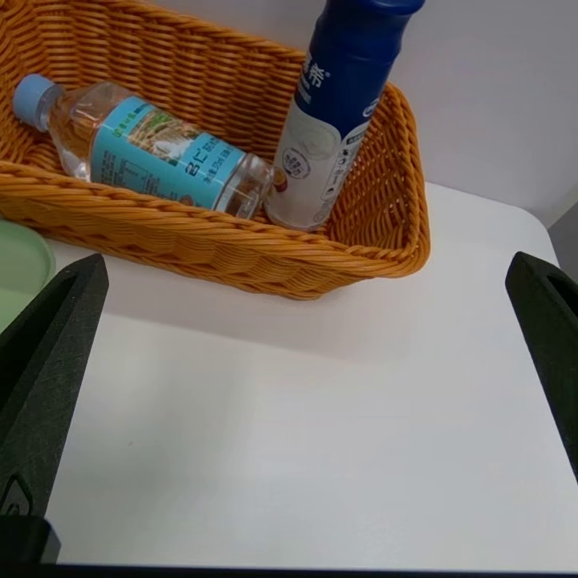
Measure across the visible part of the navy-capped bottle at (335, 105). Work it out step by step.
True size: about 4.5 cm
Opposite edges: (297, 88), (369, 120)
Size in pixels = sqrt((369 - 297)^2 + (120 - 88)^2) = 79 px
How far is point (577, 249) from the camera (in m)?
0.728
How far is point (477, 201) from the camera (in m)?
0.486
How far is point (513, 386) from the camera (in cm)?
36.9
